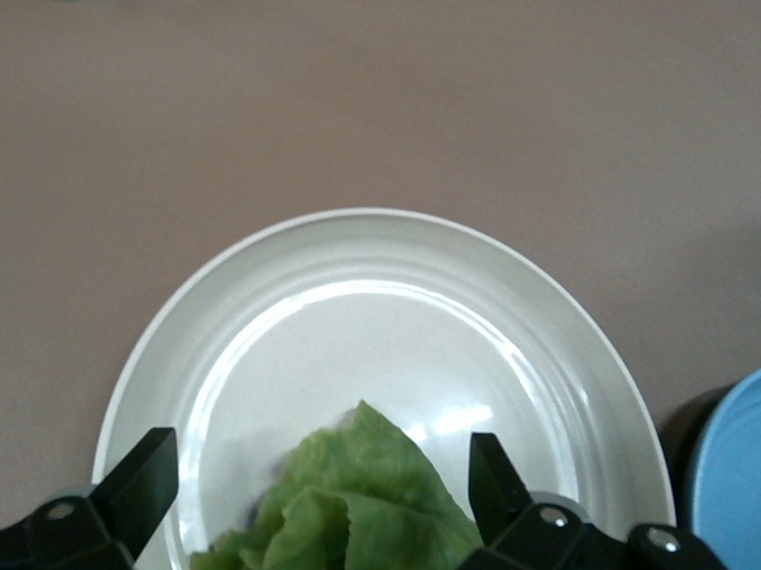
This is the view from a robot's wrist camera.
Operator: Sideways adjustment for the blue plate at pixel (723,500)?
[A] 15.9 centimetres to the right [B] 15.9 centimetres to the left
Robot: A
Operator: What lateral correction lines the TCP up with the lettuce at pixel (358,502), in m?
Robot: 0.011 metres to the right.
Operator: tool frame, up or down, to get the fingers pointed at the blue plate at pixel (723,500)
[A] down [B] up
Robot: A
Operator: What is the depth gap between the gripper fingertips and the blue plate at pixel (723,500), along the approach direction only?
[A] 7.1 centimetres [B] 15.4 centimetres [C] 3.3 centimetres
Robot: C
